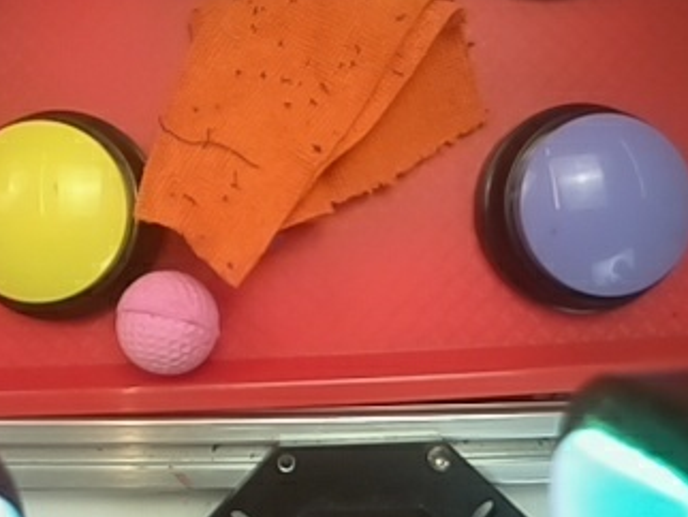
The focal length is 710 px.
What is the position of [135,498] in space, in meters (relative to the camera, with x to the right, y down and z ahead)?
(-0.085, 0.099, 0.286)

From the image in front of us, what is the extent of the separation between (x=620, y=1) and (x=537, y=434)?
0.193m

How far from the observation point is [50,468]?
28.1 centimetres

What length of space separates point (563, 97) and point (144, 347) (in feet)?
0.672

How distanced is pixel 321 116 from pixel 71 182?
97 mm

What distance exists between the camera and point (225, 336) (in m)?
0.291

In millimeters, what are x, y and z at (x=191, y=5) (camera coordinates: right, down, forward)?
(-66, -110, 298)

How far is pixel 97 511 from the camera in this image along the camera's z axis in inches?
11.19

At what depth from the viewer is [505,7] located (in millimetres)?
309

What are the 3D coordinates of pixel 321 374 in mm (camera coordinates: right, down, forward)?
(-9, 47, 284)

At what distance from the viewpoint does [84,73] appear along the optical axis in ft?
0.964

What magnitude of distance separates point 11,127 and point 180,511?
0.168 meters

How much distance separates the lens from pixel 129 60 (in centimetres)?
29.5

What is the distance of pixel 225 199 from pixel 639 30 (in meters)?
0.201

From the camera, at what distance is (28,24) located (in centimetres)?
29.3

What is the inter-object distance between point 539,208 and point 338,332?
9.4 centimetres

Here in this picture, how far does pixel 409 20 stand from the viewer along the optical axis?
0.895ft

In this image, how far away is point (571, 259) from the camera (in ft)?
0.905
